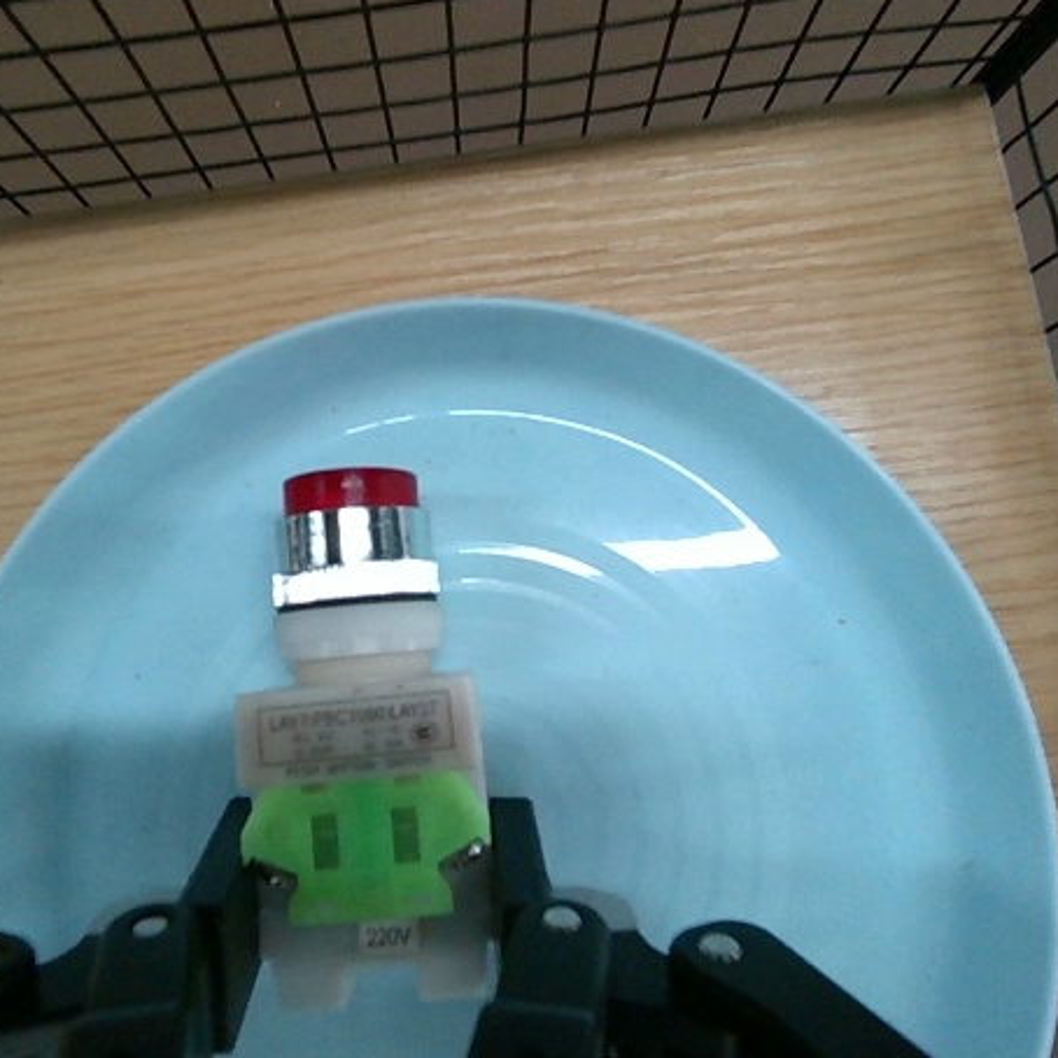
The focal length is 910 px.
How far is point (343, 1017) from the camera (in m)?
0.161
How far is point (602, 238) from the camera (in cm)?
18.5
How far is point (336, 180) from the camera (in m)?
0.188
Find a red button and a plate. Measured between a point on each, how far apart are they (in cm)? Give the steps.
Red button: at (334, 488), depth ~ 14.8 cm
Plate: at (760, 718), depth ~ 16.7 cm
Gap in the image plane ~ 8.8 cm
Depth gap = 16.7 - 14.8 = 1.9 cm
Total distance = sqrt(gap in the image plane**2 + depth gap**2) = sqrt(8.8**2 + 1.9**2) = 9.0 cm
